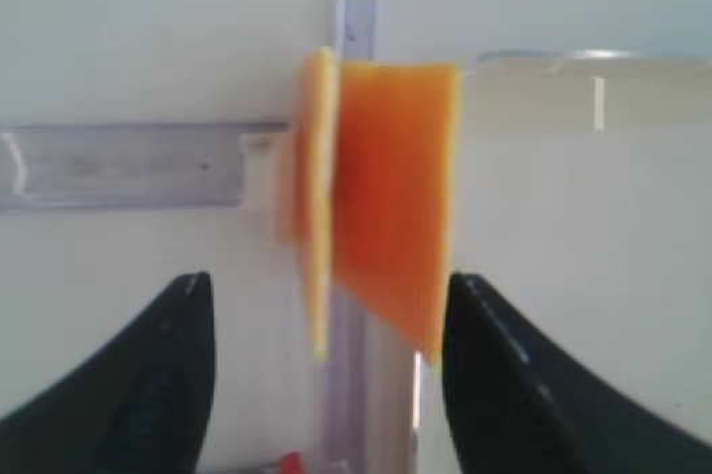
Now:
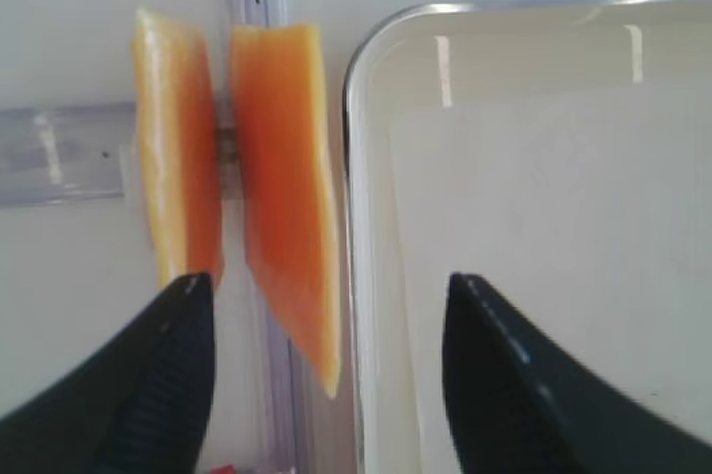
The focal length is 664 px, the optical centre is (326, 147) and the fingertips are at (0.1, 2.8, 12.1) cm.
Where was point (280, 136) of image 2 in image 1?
[404, 152]
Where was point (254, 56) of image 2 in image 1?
[371, 86]
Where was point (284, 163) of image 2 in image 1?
[405, 174]
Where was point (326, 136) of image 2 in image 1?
[455, 153]
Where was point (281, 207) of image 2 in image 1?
[394, 211]
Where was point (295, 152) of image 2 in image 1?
[421, 165]
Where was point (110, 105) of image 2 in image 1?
[220, 123]
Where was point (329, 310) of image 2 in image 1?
[440, 303]
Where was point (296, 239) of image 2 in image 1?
[411, 239]
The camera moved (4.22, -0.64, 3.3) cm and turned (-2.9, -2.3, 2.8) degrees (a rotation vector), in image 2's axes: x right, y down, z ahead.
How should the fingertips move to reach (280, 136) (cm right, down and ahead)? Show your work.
Match in image 1: (404, 152)
Lens distortion: small
Corrected for the turn = (404, 152) rotated by (2.9, 2.3, -2.8) degrees = (431, 114)
Disparity in x = 431 - 280 = 151 px
Pixels from centre = 431 - 326 = 105 px
Depth = (focal length × move right - pixels from centre × move ahead) / disparity = (664 × 4.22 - 105 × 3.3) / 151 = (2802.08 - 346.5) / 151 = 2455.58 / 151 = 16.3 cm
Right of the camera = (x - centre x) × depth / focal length = (280 - 326) × 16.3 / 664 = -1.1 cm
Down from the camera = (y - centre y) × depth / focal length = (136 - 147) × 16.3 / 664 = -0.3 cm
Offset = (right, down, depth) - fingertips = (-1.1, -0.3, 16.3) - (0.1, 2.8, 12.1) = (-1.2, -3.1, 4.2) cm
Between the fingers? no
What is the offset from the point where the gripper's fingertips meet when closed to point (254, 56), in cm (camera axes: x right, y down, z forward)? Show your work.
Match in image 1: (371, 86)
Lens distortion: small
Corrected for the turn = (371, 86) rotated by (2.9, 2.3, -2.8) degrees = (394, 49)
Disparity in x = 394 - 254 = 140 px
Pixels from centre = 394 - 326 = 68 px
Depth = (focal length × move right - pixels from centre × move ahead) / disparity = (664 × 4.22 - 68 × 3.3) / 140 = (2802.08 - 224.4) / 140 = 2577.68 / 140 = 18.4 cm
Right of the camera = (x - centre x) × depth / focal length = (254 - 326) × 18.4 / 664 = -2.0 cm
Down from the camera = (y - centre y) × depth / focal length = (56 - 147) × 18.4 / 664 = -2.5 cm
Offset = (right, down, depth) - fingertips = (-2.0, -2.5, 18.4) - (0.1, 2.8, 12.1) = (-2.1, -5.3, 6.3) cm
Between the fingers? no
